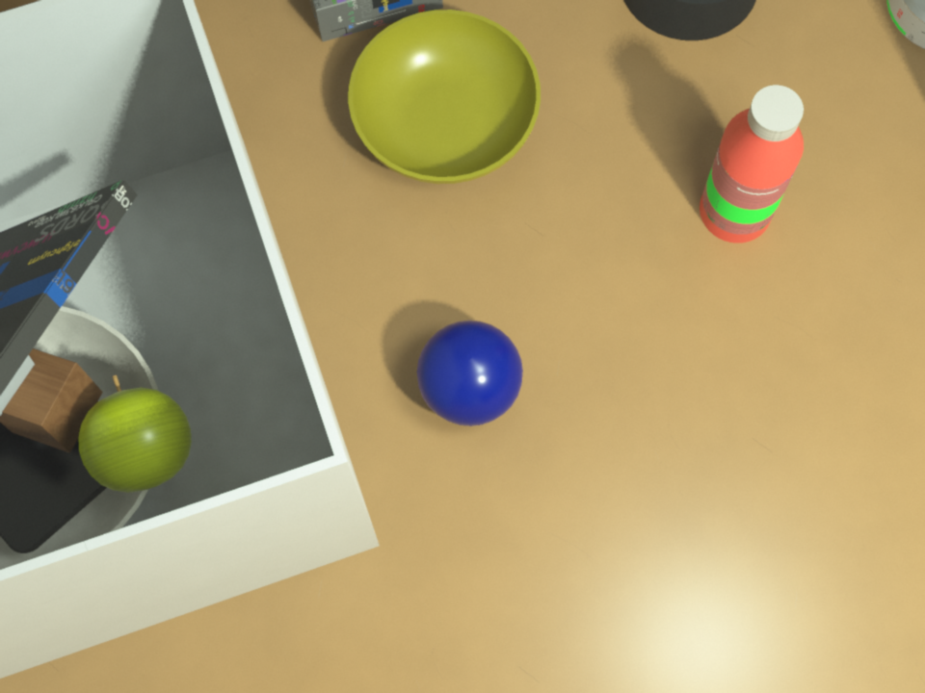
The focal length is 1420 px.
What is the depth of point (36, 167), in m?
0.91
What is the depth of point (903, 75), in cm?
99.3
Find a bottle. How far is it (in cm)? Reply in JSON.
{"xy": [753, 166], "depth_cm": 85.4}
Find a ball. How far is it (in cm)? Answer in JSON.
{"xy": [469, 372], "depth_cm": 86.0}
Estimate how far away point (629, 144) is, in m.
0.98
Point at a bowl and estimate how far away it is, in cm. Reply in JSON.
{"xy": [444, 96], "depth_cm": 98.9}
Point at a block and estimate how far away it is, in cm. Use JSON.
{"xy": [51, 401], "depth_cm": 81.4}
